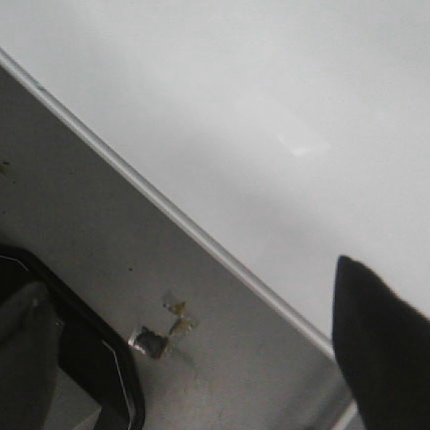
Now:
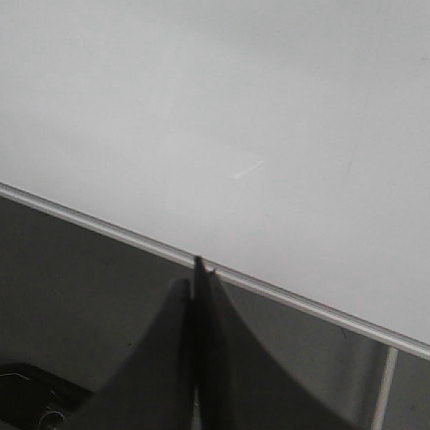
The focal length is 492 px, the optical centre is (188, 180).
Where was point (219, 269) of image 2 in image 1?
[253, 280]
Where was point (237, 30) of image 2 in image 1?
[396, 49]
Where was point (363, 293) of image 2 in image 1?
hidden
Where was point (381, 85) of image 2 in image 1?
out of view
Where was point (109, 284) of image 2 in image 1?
[131, 207]
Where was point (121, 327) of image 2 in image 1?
[129, 252]
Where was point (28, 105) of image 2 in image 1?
[115, 35]
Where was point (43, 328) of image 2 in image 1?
[56, 225]
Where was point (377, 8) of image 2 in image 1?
out of view
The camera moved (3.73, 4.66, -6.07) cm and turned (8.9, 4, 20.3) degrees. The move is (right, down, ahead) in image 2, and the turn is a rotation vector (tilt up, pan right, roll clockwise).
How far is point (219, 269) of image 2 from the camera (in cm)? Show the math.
Match in image 1: (253, 280)
Lens distortion: small
Corrected for the turn = (253, 280) rotated by (-8.9, -4, -20.3) degrees = (266, 336)
Shift in y = 336 - 269 = 67 px
Pixels from centre = 336 - 180 = 156 px
Depth = (focal length * move down - pixels from centre * move ahead) / shift = (492 * 4.66 - 156 * (-6.07)) / 67 = (2292.72 - (-946.92)) / 67 = 3239.64 / 67 = 48.4 cm
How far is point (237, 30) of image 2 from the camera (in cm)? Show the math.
Match in image 1: (396, 49)
Lens distortion: small
Corrected for the turn = (396, 49) rotated by (-8.9, -4, -20.3) degrees = (309, 75)
Shift in x = 309 - 237 = 72 px
Pixels from centre = 309 - 188 = 121 px
Depth = (focal length * move right - pixels from centre * move ahead) / shift = (492 * 3.73 - 121 * (-6.07)) / 72 = (1835.16 - (-734.47)) / 72 = 2569.63 / 72 = 35.7 cm
